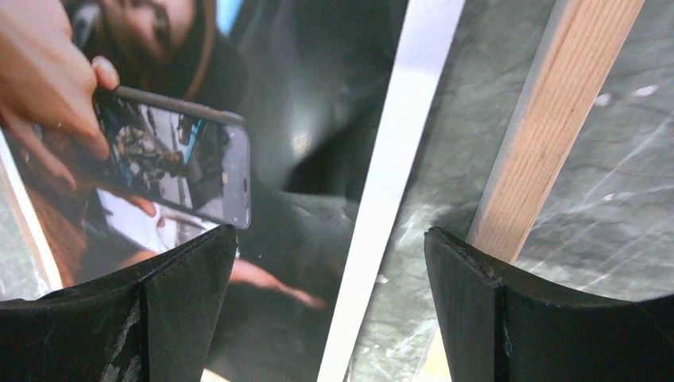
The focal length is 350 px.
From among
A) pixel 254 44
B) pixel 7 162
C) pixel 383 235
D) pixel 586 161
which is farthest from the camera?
pixel 7 162

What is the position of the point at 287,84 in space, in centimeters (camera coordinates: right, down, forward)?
(-2.4, -4.4, 14.5)

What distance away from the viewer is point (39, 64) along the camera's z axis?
0.652 feet

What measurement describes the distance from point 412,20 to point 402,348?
0.559 feet

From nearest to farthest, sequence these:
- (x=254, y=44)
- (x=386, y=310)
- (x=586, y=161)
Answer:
(x=586, y=161) → (x=254, y=44) → (x=386, y=310)

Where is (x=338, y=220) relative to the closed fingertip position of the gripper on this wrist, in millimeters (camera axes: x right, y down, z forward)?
(3, -3, 20)

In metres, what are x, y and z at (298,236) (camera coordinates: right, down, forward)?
(-0.024, 0.025, 0.184)

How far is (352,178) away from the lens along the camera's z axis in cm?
15.5

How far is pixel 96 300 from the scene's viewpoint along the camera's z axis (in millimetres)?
69

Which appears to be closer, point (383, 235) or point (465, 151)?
point (465, 151)

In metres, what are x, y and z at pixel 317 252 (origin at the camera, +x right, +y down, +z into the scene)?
(-0.014, 0.034, 0.184)

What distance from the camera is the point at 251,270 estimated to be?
0.695ft

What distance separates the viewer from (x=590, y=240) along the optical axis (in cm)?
13.0

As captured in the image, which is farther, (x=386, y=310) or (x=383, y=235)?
(x=386, y=310)

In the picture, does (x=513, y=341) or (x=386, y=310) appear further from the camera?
(x=386, y=310)

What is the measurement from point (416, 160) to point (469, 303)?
0.063 metres

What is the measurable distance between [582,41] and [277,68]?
107mm

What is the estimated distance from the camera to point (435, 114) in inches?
5.14

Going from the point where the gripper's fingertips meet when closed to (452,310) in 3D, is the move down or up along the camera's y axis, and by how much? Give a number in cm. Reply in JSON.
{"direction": "down", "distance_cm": 2.1}

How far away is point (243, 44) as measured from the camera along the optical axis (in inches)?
5.68

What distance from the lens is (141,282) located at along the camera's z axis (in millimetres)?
84

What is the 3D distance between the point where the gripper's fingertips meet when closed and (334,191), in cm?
2.2

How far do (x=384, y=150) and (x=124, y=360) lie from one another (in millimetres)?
109

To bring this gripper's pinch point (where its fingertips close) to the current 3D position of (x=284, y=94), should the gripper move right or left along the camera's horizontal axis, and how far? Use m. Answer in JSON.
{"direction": "left", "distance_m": 0.019}

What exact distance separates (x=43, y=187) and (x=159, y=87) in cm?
17.3

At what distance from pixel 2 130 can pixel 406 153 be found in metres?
0.290

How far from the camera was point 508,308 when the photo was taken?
0.075 m
